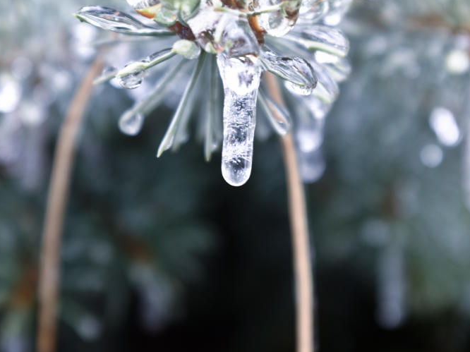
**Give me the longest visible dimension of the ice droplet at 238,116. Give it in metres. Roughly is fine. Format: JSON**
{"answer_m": 0.02}

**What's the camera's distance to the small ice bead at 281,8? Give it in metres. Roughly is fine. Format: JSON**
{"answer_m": 0.13}

